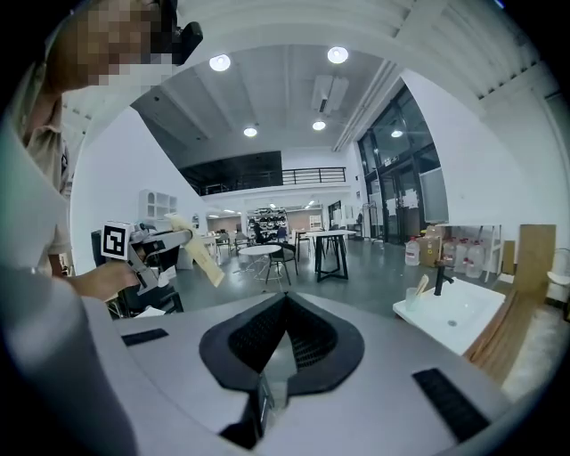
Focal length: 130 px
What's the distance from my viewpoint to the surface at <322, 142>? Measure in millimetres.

6370

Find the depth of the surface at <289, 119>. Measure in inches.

216.5

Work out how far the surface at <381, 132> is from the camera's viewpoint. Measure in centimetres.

373.0

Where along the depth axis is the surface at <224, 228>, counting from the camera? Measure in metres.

8.740

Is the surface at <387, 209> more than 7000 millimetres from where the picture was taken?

No.

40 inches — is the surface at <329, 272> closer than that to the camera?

No.

